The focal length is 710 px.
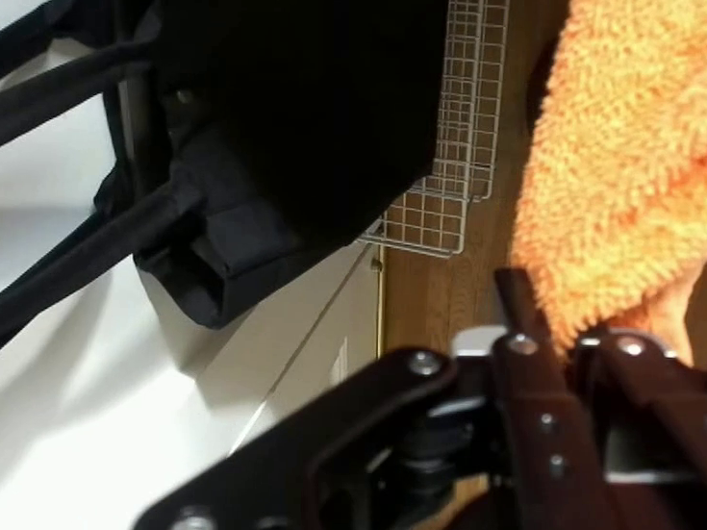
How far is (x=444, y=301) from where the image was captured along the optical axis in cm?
145.2

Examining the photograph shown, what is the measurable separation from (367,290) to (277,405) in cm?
37.4

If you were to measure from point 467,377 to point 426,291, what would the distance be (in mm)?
1340

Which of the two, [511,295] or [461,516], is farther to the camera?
[511,295]

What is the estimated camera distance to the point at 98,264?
51.5 centimetres

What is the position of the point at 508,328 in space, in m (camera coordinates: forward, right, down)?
(0.137, 0.030, 0.012)

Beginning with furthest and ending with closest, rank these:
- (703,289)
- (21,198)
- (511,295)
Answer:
(703,289) → (21,198) → (511,295)

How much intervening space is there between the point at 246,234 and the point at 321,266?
0.489 metres

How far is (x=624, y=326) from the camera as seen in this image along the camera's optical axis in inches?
5.53

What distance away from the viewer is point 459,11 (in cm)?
82.3

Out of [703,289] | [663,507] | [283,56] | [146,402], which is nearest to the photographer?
[663,507]

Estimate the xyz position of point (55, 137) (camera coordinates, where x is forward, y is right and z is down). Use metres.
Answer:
(0.549, -0.225, -0.098)

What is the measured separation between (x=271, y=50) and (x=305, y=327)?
23.23 inches

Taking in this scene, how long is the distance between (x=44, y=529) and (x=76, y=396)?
0.124 m

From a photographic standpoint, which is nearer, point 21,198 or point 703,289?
point 21,198

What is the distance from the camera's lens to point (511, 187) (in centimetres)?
125.6

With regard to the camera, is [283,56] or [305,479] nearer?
[305,479]

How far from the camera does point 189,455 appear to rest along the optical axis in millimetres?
893

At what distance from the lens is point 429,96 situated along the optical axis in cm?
81.3

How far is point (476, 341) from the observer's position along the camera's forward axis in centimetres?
13.7

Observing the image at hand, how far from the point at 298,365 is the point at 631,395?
105.6cm

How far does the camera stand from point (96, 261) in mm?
513

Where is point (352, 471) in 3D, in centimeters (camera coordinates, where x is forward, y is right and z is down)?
(10.3, 0.0, 3.0)
